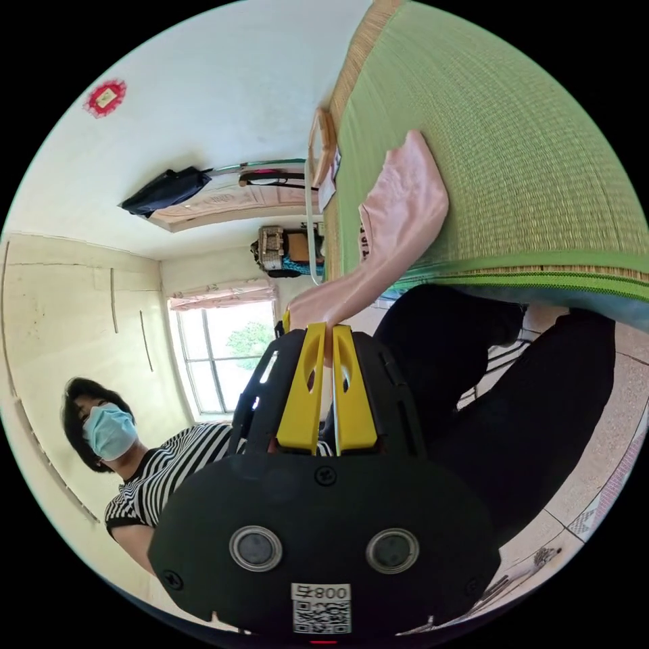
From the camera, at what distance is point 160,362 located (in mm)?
2473

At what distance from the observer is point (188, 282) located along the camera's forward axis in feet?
8.764

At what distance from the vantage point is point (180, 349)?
2.933 meters

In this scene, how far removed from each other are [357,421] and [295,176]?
1.506m

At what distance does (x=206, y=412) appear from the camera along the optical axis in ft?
10.936

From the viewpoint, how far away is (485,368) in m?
0.273

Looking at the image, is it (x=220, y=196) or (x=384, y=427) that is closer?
(x=384, y=427)

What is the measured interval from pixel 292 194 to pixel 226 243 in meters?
1.497

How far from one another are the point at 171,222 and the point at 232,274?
1312mm

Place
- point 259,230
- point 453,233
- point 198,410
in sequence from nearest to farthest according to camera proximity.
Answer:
point 453,233, point 259,230, point 198,410

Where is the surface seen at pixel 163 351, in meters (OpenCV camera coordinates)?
(-2.848, 0.366, 2.598)

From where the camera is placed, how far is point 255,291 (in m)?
2.864

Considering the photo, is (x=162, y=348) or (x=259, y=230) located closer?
(x=259, y=230)

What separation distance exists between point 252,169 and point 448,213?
4.652 feet

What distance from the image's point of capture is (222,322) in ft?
9.844

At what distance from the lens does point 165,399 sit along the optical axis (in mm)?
2455

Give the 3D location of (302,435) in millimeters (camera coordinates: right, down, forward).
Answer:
(-8, 37, 61)

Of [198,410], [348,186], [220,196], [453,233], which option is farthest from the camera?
[198,410]

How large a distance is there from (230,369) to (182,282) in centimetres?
178.8

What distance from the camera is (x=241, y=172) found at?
993 mm

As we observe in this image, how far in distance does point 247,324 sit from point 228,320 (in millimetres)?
349

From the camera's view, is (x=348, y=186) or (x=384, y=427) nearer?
(x=384, y=427)

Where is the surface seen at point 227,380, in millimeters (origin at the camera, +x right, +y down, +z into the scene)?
(-1879, 963, 3260)
